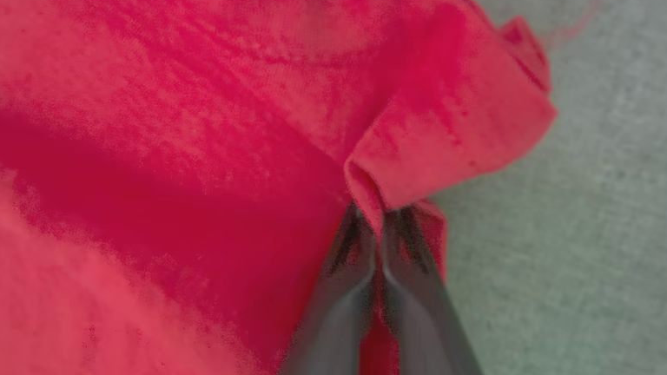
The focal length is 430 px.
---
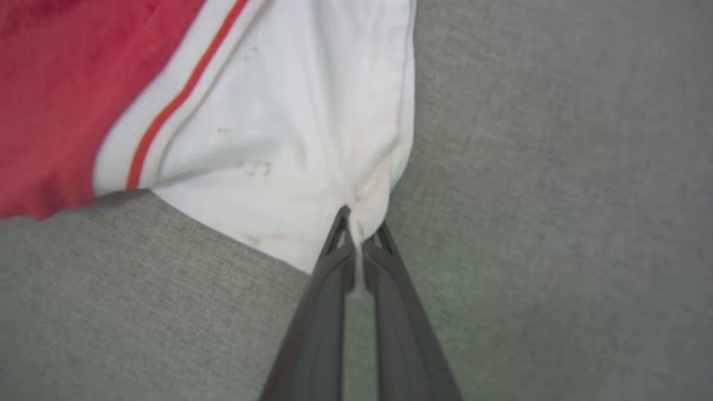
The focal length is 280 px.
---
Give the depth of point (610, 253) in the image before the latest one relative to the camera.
Point (610, 253) in the image before the latest one sits about 3.8 inches away.
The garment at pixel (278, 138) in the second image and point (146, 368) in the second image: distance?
approx 4.5 inches
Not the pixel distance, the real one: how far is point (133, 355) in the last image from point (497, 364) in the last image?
The distance is about 6.1 inches.
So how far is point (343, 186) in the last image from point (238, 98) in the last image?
approx 2.3 inches
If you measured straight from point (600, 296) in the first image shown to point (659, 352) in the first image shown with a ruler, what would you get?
Roughly 0.9 inches.
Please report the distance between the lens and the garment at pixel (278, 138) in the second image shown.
4.4 inches, roughly.
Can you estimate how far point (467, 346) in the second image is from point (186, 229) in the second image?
I'd say 5.1 inches.
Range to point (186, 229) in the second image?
Roughly 4.4 inches from the viewpoint.
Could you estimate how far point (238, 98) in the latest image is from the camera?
Roughly 4.4 inches from the viewpoint.
